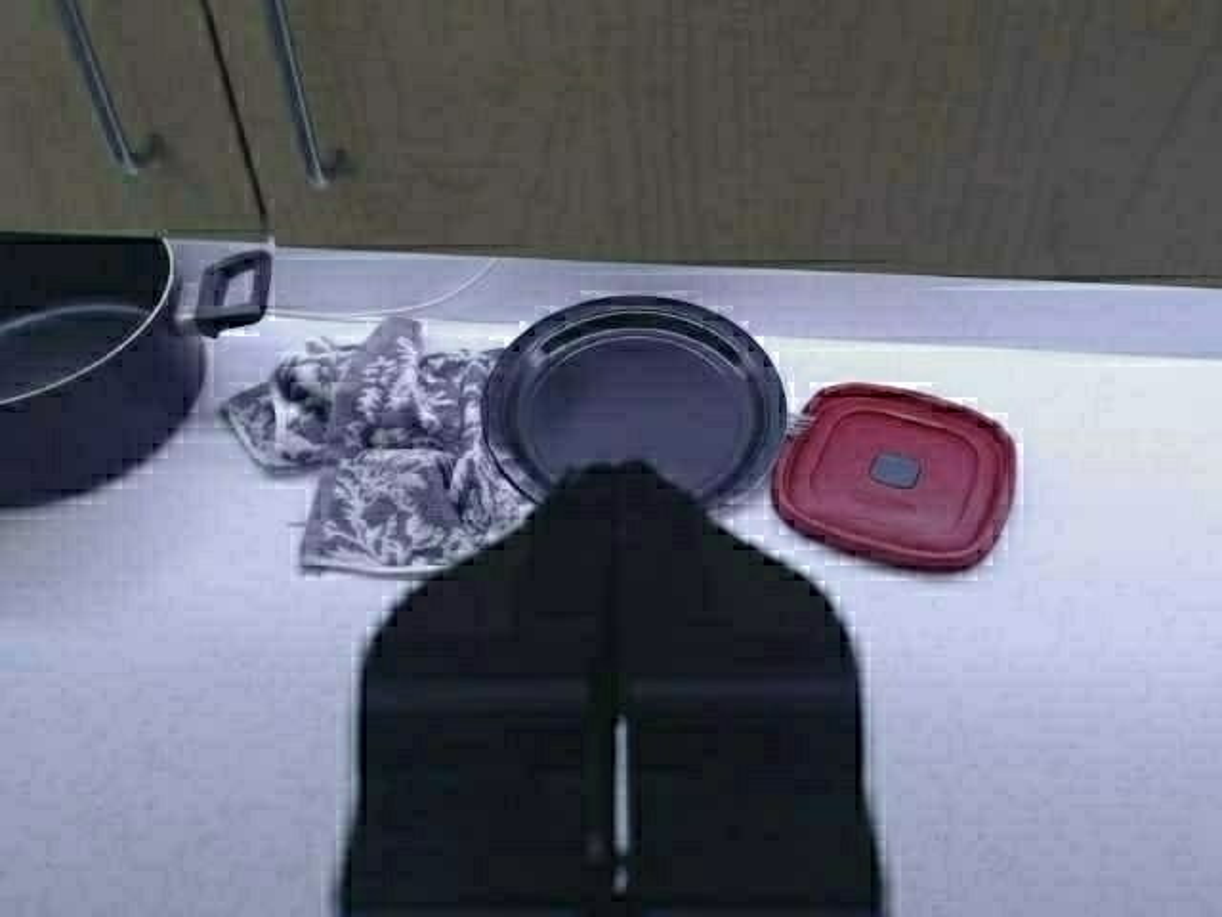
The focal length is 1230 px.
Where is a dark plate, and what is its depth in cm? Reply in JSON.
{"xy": [634, 400], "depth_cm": 88.1}
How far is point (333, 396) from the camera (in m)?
0.843
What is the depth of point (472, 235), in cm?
50.2
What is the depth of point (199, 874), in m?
0.647
